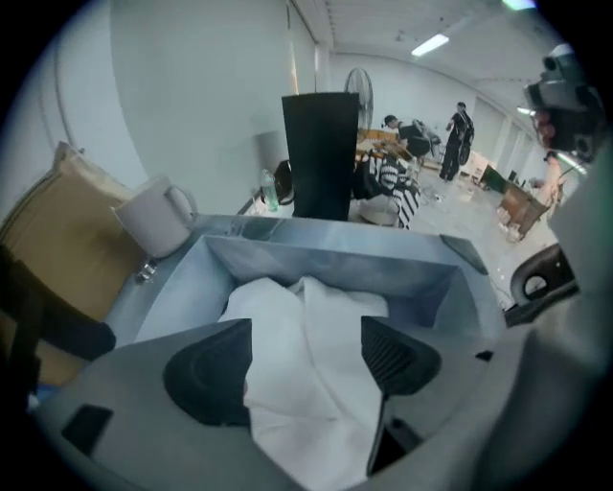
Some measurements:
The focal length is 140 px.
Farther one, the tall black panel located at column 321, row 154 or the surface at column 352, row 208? The surface at column 352, row 208
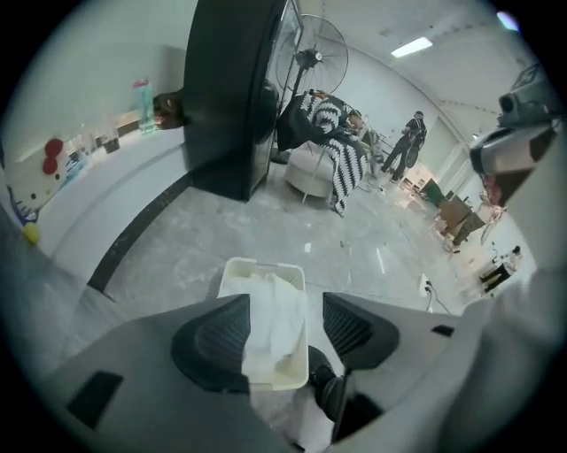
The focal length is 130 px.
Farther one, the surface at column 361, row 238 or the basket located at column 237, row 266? The surface at column 361, row 238
